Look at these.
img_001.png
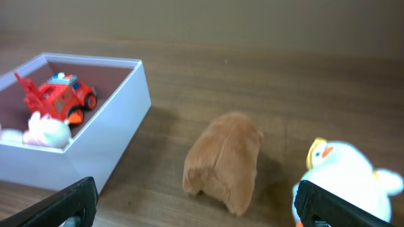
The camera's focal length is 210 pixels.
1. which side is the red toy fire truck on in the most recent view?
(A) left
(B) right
A
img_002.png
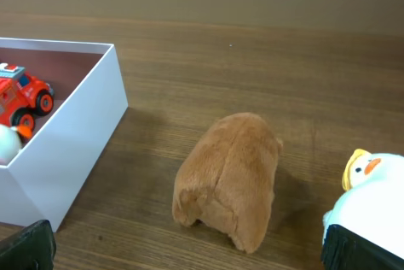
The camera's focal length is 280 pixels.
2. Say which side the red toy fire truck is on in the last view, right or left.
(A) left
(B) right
A
